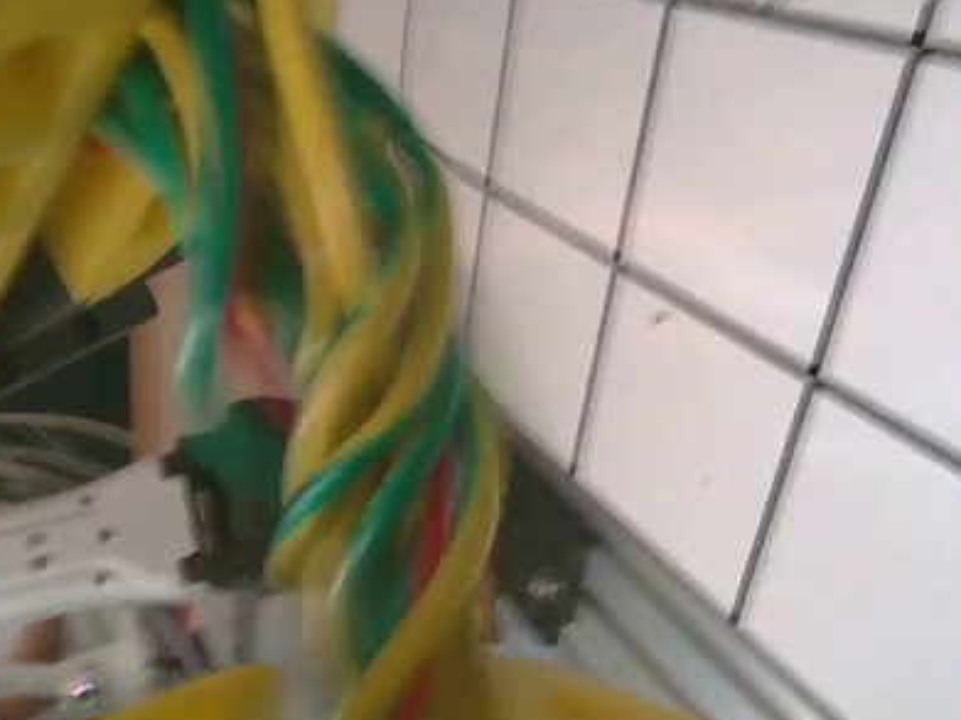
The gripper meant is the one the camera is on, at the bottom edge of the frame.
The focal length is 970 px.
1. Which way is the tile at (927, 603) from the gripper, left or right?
Right.
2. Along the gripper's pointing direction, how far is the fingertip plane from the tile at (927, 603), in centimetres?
14.6 centimetres.
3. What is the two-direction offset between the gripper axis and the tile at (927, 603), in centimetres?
15.9 centimetres right, 11.3 centimetres down.
